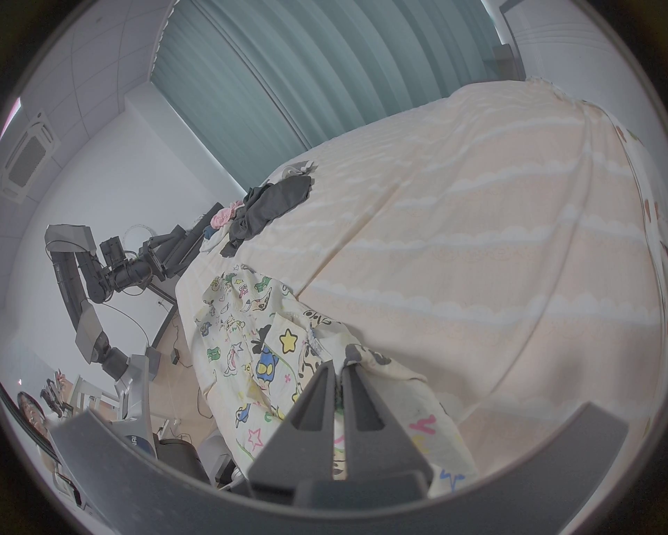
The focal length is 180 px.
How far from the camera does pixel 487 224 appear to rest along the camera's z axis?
0.143 meters

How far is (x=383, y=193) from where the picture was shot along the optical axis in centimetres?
31.0

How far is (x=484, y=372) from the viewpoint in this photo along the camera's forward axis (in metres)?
0.098

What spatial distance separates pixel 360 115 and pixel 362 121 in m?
0.048

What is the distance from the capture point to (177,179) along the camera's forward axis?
187.8 cm

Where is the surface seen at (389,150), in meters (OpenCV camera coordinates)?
(0.159, -0.330, 0.444)

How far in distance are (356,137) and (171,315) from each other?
3.209 meters

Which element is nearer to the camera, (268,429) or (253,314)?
(268,429)

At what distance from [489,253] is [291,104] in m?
1.865

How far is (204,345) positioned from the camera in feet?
1.108

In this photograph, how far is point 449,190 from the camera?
0.633ft

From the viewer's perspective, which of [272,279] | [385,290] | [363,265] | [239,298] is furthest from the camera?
[239,298]

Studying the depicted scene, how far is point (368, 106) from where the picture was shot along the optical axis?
1.053 meters

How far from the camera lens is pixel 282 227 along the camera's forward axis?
0.497 metres

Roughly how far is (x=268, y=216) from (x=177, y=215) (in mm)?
2537

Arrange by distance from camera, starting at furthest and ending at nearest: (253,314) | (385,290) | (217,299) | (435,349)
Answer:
1. (217,299)
2. (253,314)
3. (385,290)
4. (435,349)

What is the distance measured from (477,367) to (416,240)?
0.146 metres

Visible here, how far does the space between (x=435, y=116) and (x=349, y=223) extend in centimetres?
44.6

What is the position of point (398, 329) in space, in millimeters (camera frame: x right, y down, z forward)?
(63, 59, 162)

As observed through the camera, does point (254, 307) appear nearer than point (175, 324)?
Yes

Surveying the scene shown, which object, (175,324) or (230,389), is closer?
(230,389)

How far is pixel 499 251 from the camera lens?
128 millimetres

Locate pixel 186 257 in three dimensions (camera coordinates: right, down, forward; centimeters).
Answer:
(-203.2, -14.5, 206.3)
